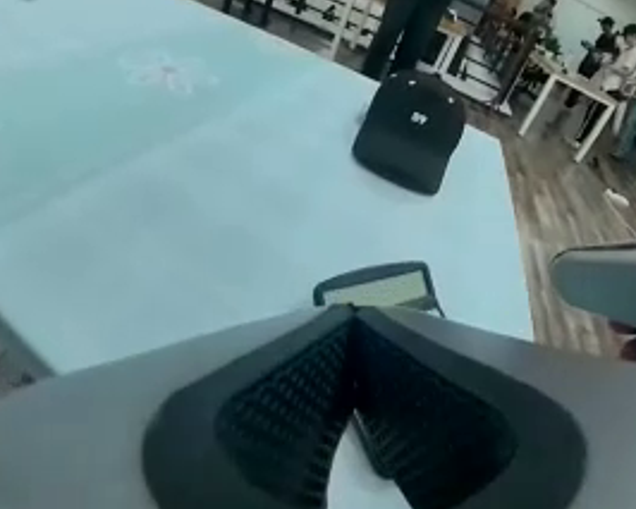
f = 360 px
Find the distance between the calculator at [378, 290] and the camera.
0.295 m.

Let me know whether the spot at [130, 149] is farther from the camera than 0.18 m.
Yes.

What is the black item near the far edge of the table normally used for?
Wearing on the head

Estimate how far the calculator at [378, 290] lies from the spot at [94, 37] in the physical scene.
0.626 m.

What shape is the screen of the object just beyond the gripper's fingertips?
Roughly rectangular

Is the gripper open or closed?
The gripper looks closed, with its fingertips meeting.

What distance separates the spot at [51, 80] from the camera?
0.395 m.

